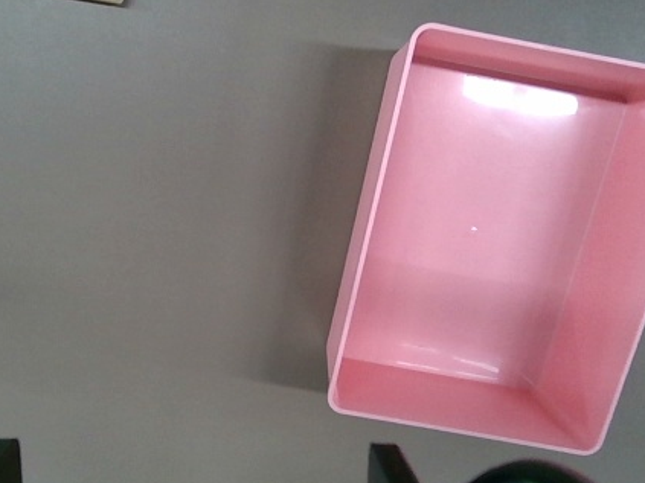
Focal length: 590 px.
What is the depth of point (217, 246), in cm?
57.3
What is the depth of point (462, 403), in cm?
54.5
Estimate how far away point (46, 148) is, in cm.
55.6
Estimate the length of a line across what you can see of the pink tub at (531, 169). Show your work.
Physical span ~ 31.9 cm
Edges: (478, 434), (562, 50)
Span in the image = sqrt((562 - 478)**2 + (434 - 50)**2) = 393 px
